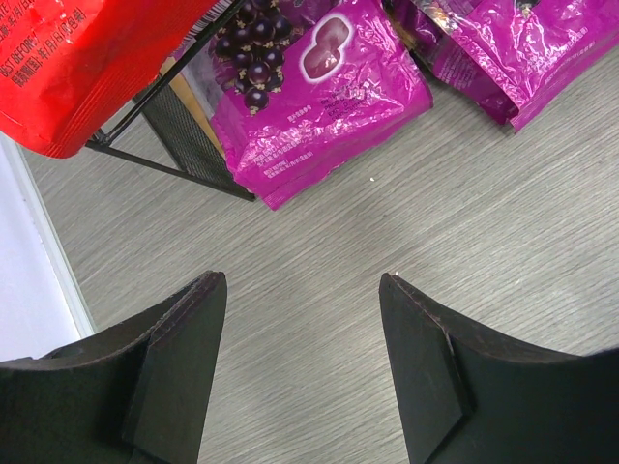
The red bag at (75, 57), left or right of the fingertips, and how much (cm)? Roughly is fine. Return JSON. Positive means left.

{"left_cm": 7}

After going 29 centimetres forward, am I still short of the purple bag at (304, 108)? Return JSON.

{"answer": false}

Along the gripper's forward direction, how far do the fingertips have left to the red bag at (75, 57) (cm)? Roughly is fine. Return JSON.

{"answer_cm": 3}

